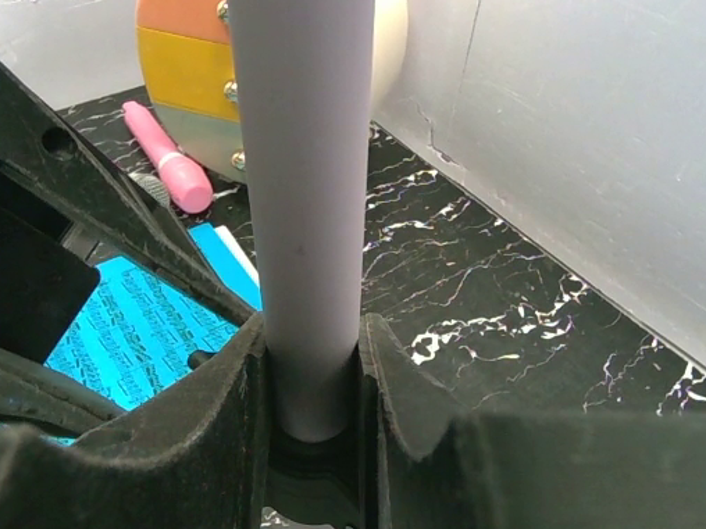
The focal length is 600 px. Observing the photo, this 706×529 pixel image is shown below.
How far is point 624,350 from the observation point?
525mm

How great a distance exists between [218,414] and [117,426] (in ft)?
0.04

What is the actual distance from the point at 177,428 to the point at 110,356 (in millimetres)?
466

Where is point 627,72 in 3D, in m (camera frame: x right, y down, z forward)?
(0.227, -0.159, 0.495)

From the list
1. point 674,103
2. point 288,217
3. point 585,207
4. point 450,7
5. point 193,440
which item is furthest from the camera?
point 450,7

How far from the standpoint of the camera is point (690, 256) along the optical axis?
0.51 meters

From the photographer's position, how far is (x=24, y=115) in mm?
156

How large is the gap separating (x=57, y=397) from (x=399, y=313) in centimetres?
40.1

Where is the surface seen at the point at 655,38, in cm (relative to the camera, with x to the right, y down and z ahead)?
(23.6, -17.7, 46.7)

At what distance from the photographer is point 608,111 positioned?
1.712 feet

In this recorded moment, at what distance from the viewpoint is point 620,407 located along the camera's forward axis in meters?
0.48

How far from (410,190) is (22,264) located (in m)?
0.53

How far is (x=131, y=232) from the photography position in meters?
0.17

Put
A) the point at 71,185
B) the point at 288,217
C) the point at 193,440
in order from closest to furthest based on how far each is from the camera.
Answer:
the point at 193,440 → the point at 288,217 → the point at 71,185

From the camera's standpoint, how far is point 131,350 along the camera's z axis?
20.01 inches

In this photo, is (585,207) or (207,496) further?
(585,207)

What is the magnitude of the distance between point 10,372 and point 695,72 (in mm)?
488

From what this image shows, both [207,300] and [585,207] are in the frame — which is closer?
[207,300]

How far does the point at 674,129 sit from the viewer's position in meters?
0.48

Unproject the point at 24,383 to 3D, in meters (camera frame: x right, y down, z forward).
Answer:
(-0.086, 0.031, 0.156)

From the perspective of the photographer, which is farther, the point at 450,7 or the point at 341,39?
the point at 450,7

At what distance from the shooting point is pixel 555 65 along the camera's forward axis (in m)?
0.55

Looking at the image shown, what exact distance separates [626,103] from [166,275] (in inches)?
18.17
